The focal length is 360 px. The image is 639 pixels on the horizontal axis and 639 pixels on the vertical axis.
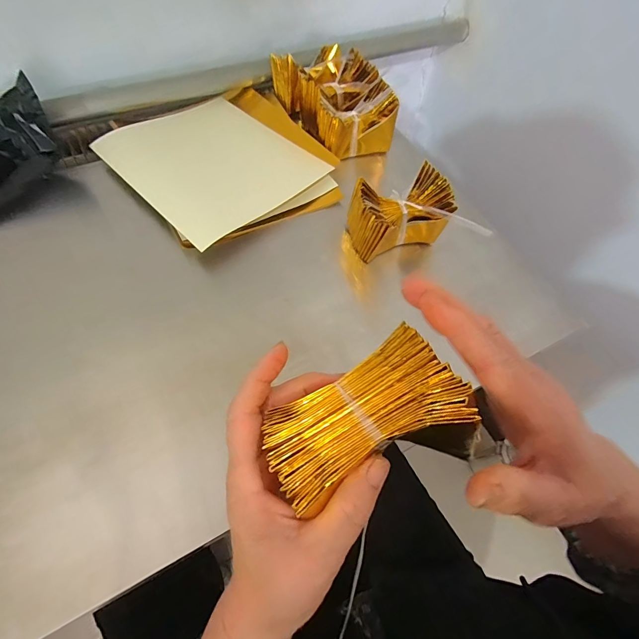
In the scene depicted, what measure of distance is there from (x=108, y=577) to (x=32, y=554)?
0.204 ft

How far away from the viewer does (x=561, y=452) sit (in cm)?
18.0

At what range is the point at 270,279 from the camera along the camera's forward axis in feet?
1.400

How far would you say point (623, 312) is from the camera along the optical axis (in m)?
0.617

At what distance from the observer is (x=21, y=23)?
44.7 centimetres

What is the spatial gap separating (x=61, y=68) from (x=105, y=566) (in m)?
0.597

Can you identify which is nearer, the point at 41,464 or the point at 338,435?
the point at 338,435

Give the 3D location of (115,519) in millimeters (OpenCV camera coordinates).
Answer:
(-164, 161, 292)

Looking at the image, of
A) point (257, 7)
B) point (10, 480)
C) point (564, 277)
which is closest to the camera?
point (10, 480)

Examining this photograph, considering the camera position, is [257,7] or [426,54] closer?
[257,7]

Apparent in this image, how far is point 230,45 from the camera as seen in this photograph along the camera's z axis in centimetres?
56.5

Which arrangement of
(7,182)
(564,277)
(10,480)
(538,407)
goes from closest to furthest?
(538,407), (10,480), (7,182), (564,277)

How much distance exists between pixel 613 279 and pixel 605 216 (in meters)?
0.115

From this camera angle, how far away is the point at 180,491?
306 mm

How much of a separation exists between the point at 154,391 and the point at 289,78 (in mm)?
462

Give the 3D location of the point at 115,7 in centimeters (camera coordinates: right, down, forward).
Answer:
(-27.7, -42.3, 49.3)

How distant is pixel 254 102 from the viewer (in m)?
0.562

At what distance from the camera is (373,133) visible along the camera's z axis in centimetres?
50.9

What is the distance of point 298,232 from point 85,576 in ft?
1.249

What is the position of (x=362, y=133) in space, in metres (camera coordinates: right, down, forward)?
(0.060, -0.257, 0.504)

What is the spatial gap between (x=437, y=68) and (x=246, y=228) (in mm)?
577

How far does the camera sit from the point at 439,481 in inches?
21.76

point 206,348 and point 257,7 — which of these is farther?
point 257,7
